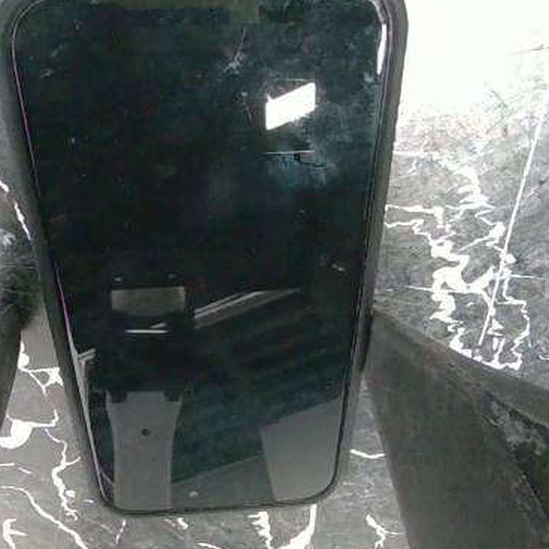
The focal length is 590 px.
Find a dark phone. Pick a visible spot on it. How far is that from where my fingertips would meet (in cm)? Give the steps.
Where the fingertips would meet: at (189, 322), depth ≈ 14.9 cm
Dark phone: at (202, 108), depth ≈ 11.2 cm
Forward = object depth - fingertip depth = 11.2 - 14.9 = -3.7 cm
Right of the fingertips ≈ 0.3 cm
Down from the fingertips ≈ -4.5 cm
Straight-line distance = √(forward² + right² + down²) = √((-3.7)² + 0.3² + (-4.5)²) = 5.8 cm
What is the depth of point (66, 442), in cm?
17.5
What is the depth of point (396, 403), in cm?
12.3
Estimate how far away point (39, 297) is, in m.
0.147
